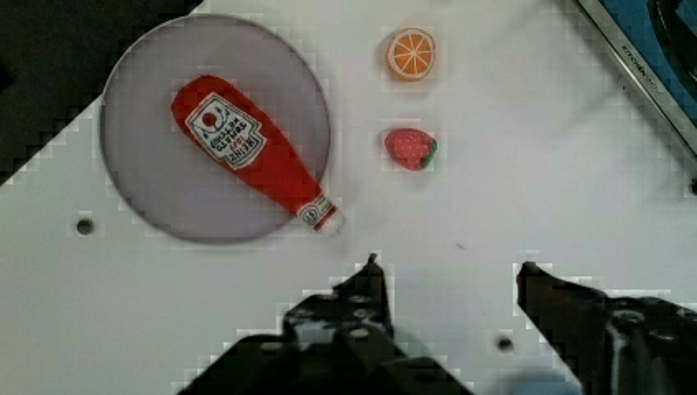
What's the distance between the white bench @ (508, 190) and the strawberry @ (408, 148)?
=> They're about 0.122 metres apart.
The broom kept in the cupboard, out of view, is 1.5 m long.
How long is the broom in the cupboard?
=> The broom is 1.5 m long.
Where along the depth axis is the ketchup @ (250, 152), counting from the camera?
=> Around 0.488 metres.
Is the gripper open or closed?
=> It is open
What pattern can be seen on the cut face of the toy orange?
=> It has pale lines radiating from the centre that divide it into wedge-shaped segments.
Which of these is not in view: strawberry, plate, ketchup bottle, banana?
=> Banana
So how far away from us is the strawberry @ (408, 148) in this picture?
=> About 0.530 metres from the camera.
